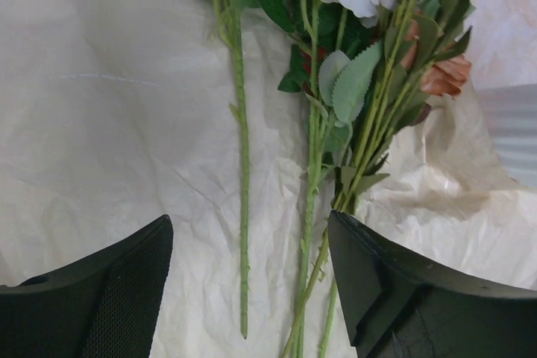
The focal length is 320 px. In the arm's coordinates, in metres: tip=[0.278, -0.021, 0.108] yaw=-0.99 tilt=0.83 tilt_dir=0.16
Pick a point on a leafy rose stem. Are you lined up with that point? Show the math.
Leafy rose stem: at (232, 35)
Spot straight below the gripper: (202, 190)
Gap right in the image: about 0.021 m
Gap up in the image: about 0.107 m
Image right, in the arm's axes = (cos(yaw), sin(yaw)) = (cos(-0.99), sin(-0.99)) = (0.549, -0.836)
Image up, in the arm's axes = (-sin(yaw), cos(yaw)) = (0.836, 0.549)
Move = gap right * image right + gap up * image up = 0.021 * (0.549, -0.836) + 0.107 * (0.836, 0.549) = (0.101, 0.041) m
New position = tip + move = (0.278, -0.021) + (0.101, 0.041) = (0.379, 0.020) m
Length of the move = sqrt(0.101^2 + 0.041^2) = 0.109 m
Lined up (within 0.02 m)? 0.109 >= 0.02, so no
